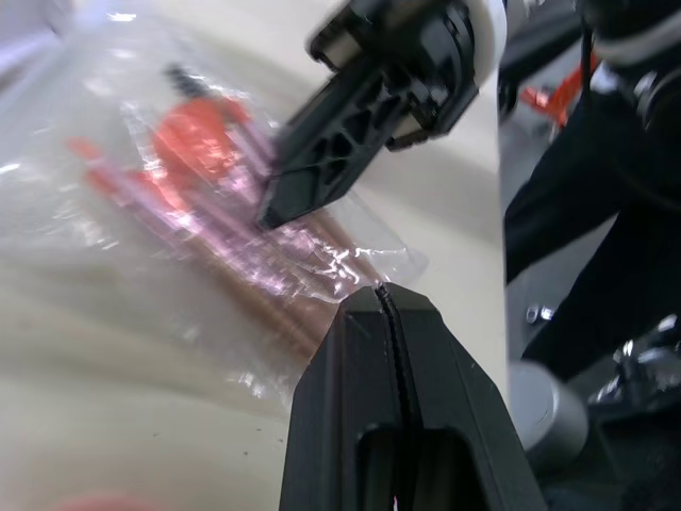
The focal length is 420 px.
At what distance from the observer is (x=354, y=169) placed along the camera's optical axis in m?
0.14

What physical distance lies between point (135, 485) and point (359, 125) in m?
0.12

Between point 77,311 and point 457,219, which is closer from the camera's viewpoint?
point 77,311

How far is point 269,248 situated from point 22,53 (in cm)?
14.0

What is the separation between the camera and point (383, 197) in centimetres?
22.5

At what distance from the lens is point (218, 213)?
0.404ft

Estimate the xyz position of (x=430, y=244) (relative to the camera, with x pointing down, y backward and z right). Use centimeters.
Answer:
(-0.4, -21.6, 4.5)

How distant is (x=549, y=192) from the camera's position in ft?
2.65

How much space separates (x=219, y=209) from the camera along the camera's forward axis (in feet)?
0.41

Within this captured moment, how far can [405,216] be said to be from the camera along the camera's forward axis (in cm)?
22.3

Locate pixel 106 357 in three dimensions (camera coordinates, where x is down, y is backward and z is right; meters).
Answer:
(0.032, -0.126, -0.072)

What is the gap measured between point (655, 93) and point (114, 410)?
0.29m

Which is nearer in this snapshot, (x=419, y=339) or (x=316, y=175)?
(x=419, y=339)

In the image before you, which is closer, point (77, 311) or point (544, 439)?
point (77, 311)

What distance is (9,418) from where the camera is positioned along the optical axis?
0.11m

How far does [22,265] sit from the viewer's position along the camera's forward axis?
132 millimetres

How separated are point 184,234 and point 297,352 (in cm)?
4.9
